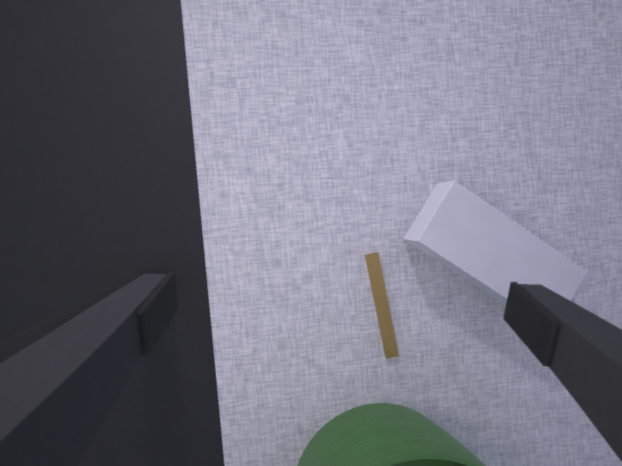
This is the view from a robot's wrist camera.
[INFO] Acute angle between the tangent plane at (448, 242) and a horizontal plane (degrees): 0
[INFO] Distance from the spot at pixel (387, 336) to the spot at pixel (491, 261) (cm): 14.4
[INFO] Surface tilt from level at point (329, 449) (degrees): 84
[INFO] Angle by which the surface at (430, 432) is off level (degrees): 86
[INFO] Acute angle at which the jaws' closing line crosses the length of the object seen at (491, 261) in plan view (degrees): 30
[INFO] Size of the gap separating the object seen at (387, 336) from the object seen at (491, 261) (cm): 3.5
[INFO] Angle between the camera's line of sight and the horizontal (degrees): 82
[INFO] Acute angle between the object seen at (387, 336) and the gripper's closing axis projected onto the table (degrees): 76
